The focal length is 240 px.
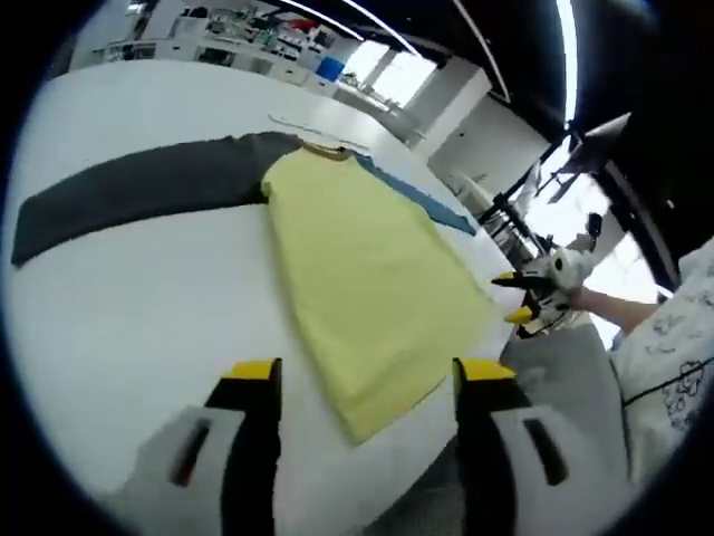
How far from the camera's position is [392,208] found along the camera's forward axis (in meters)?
0.399

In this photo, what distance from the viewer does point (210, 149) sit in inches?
8.95

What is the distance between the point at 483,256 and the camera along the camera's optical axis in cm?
57.2

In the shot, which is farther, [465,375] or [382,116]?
[382,116]

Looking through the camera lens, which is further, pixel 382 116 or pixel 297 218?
pixel 382 116

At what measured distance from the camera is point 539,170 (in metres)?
0.812

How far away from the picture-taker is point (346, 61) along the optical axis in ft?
14.395

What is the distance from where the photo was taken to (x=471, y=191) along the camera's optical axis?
216.9 cm

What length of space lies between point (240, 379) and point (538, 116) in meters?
5.427

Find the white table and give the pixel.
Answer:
(134, 325)

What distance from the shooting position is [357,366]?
171 millimetres

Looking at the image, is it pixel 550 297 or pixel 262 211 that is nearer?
pixel 262 211

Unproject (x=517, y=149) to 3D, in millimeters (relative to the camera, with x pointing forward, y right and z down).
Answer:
(3666, 3085, -2305)

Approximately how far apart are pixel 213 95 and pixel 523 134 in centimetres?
527.4

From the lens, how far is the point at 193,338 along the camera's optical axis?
0.383 ft

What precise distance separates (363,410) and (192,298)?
0.147 meters

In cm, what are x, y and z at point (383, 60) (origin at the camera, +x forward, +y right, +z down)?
(447.3, 44.9, -526.9)

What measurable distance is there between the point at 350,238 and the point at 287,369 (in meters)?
0.171
